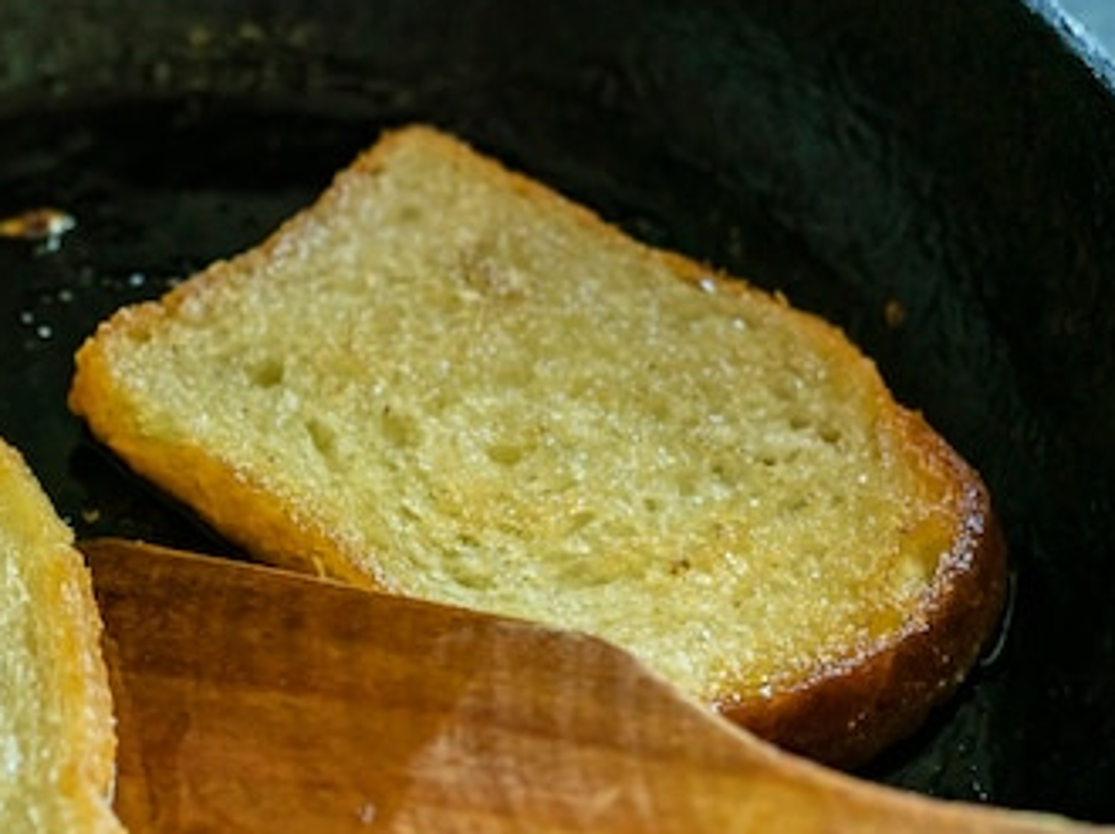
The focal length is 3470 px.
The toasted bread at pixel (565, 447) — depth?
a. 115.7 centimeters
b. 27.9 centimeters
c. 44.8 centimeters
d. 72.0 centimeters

c

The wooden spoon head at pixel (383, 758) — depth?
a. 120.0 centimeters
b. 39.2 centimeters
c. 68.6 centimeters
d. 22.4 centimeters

b

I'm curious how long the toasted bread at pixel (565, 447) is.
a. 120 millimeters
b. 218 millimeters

a

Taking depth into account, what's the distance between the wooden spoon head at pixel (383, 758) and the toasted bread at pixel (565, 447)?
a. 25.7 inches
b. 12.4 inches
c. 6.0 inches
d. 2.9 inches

d

